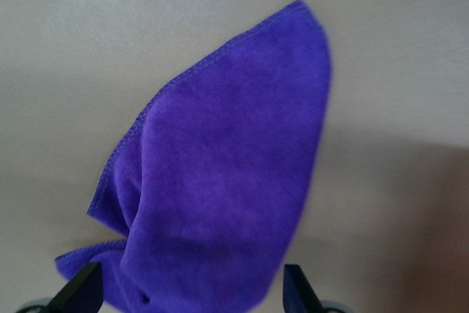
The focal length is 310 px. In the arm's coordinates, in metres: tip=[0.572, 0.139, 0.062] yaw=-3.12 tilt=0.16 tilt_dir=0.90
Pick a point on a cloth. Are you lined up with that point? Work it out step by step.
Cloth: at (223, 205)
Spot straight below the gripper: (204, 238)
Error right in the image: about 0.011 m
Error up in the image: about 0.019 m
Image right, in the arm's axes = (cos(yaw), sin(yaw)) = (cos(-3.12), sin(-3.12)) = (-1.000, -0.022)
Image up, in the arm's axes = (-sin(yaw), cos(yaw)) = (0.022, -1.000)
Move = error right * image right + error up * image up = 0.011 * (-1.000, -0.022) + 0.019 * (0.022, -1.000) = (-0.011, -0.019) m
Target = tip + move = (0.572, 0.139) + (-0.011, -0.019) = (0.561, 0.120) m
Distance to move = sqrt((-0.011)^2 + (-0.019)^2) = 0.022 m
Lined up (within 0.02 m)? 0.022 >= 0.02, so no
